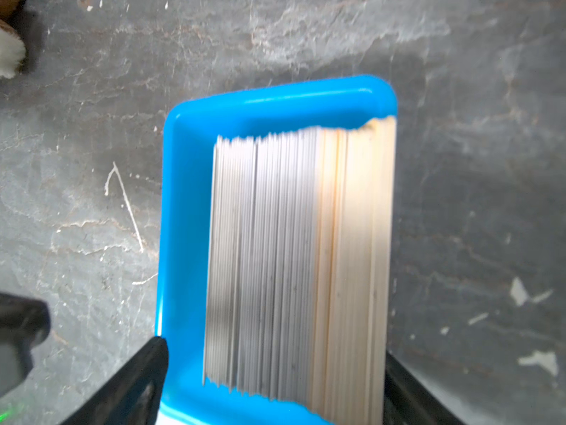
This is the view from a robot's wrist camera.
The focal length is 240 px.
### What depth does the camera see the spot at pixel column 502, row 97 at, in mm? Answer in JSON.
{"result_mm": 105}

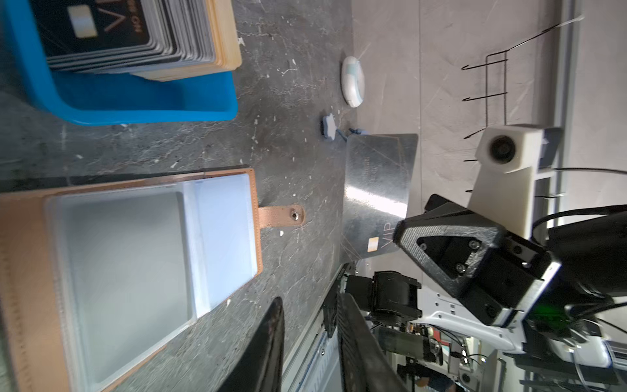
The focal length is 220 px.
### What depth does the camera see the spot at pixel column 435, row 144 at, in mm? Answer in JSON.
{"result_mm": 646}

